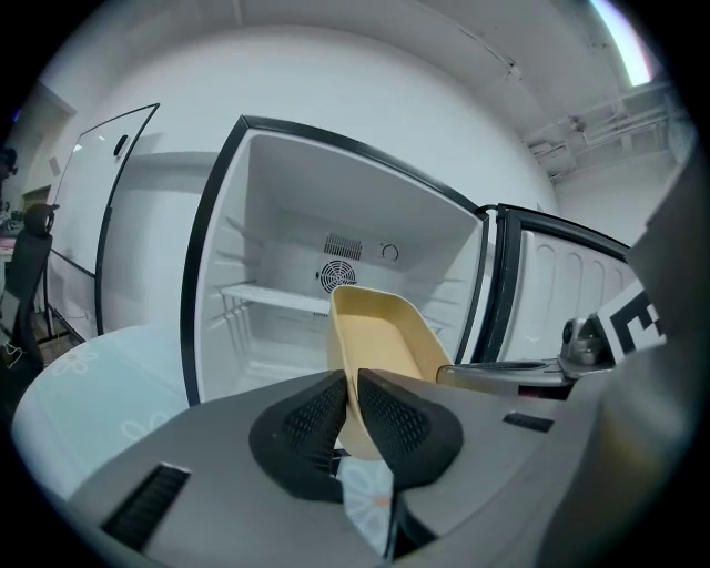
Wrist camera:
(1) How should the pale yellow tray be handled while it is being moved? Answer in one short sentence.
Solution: Grip it firmly by its rim and keep it level so it doesn't tip.
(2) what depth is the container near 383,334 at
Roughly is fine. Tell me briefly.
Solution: About 192mm.
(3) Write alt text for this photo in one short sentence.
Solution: A gripper holds a pale yellow tray in front of an open small fridge in a white-walled room.
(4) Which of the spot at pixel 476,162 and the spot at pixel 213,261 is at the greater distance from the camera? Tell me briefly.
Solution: The spot at pixel 476,162.
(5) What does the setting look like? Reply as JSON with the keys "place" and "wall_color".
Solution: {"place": "indoor room", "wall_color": "white"}
